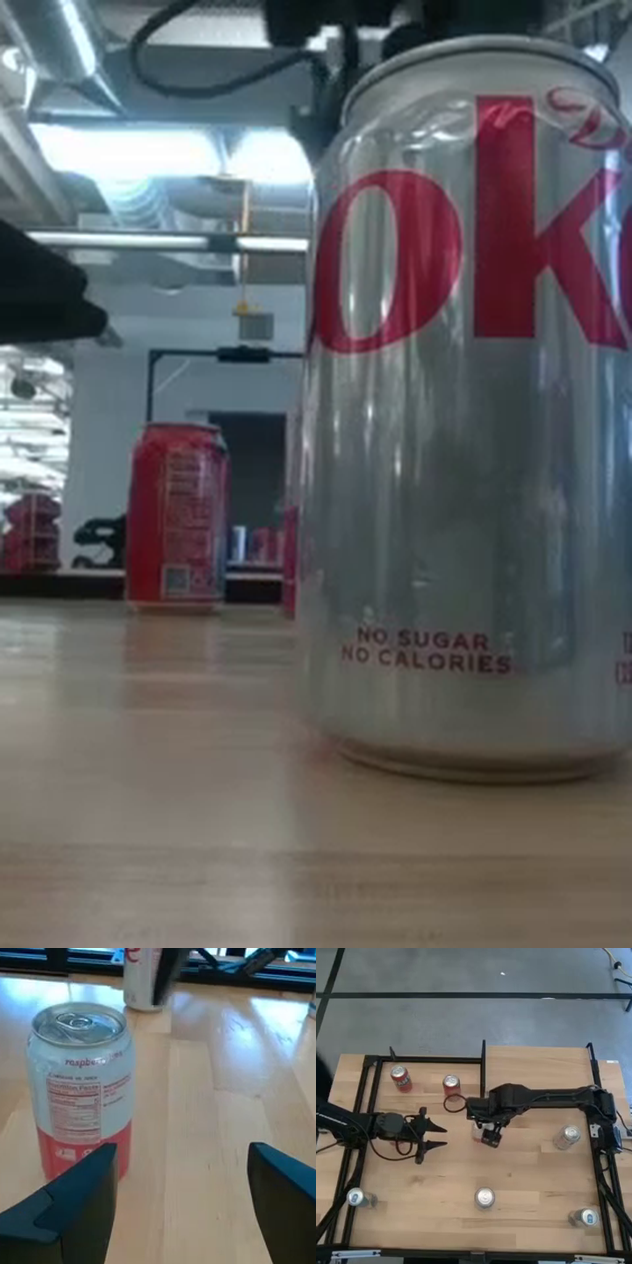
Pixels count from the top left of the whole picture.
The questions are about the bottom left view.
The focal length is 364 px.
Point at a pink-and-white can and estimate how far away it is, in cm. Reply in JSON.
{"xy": [80, 1091], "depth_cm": 19.6}
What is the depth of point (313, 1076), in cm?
40.4
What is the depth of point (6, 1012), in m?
0.48
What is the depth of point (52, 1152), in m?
0.23
